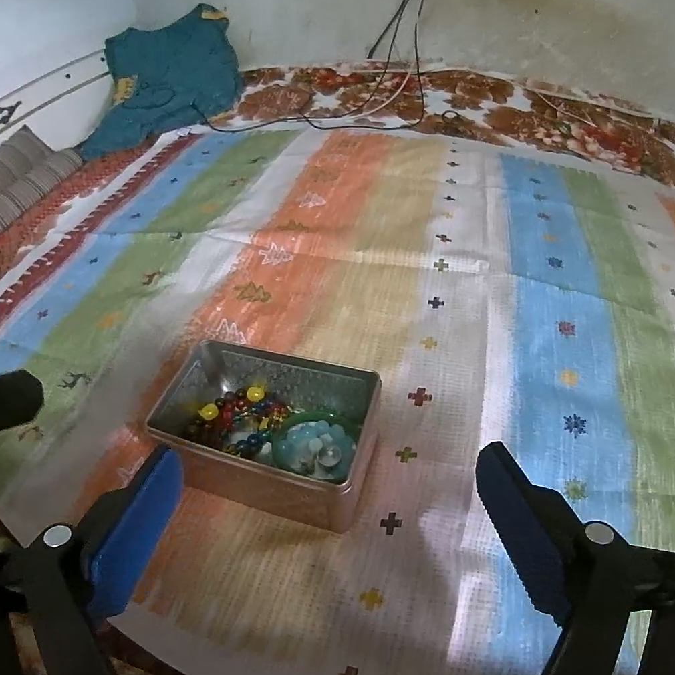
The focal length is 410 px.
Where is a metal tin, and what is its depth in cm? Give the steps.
Pixel: (216, 367)
Edge pixels: (240, 502), (285, 354)
Span in pixels = sqrt((285 - 240)^2 + (502 - 354)^2) = 155 px
Physical span: about 11.0 cm
Depth = focal length * physical span / span in pixels = 410 * 11.0 / 155 = 29.1 cm
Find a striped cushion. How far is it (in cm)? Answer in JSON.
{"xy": [23, 150], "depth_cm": 68.8}
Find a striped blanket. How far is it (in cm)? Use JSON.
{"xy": [565, 309], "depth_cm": 39.0}
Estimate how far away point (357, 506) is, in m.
0.27
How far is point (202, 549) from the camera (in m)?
0.24
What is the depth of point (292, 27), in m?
0.91
